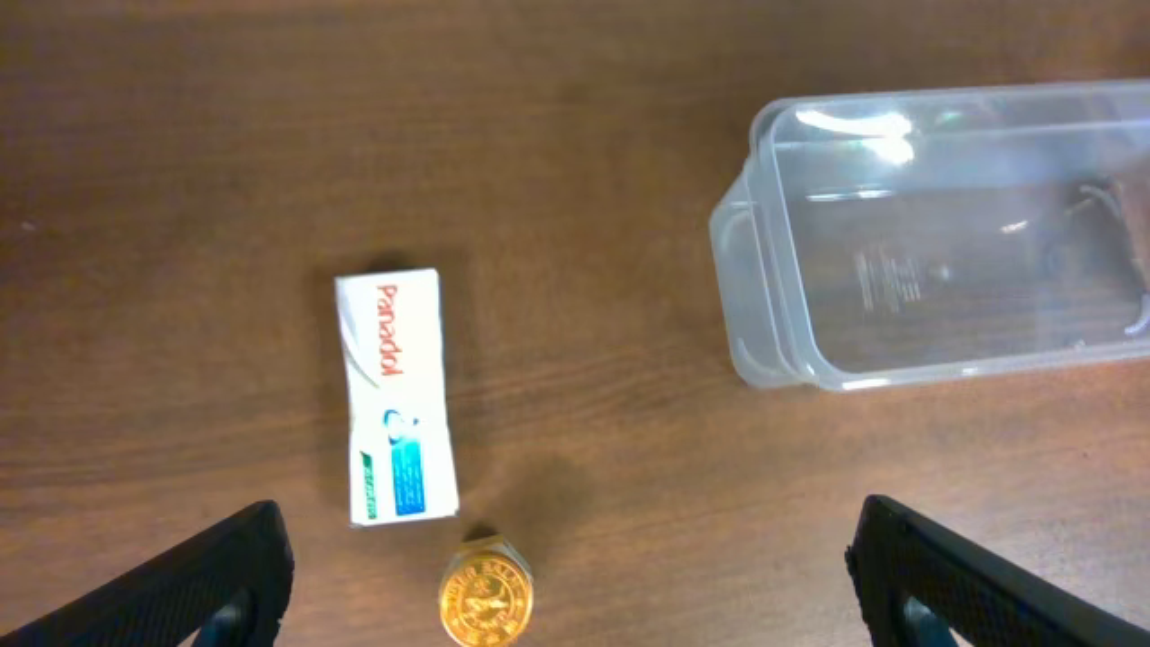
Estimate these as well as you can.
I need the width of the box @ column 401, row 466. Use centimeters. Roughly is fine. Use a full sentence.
The span of the box @ column 401, row 466 from edge to edge is 5 centimeters.
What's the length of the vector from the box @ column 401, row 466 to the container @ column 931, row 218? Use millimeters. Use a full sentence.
distance from the box @ column 401, row 466 to the container @ column 931, row 218 is roughly 353 millimeters
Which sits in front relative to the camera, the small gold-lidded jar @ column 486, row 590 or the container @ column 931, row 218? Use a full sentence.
From the camera's viewpoint, the closer of the small gold-lidded jar @ column 486, row 590 and the container @ column 931, row 218 is the small gold-lidded jar.
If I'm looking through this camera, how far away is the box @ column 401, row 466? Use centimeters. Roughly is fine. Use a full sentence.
The z-distance from the camera to the box @ column 401, row 466 is 27 centimeters.
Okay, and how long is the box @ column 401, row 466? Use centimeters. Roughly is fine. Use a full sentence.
The longest visible dimension of the box @ column 401, row 466 is 12 centimeters.
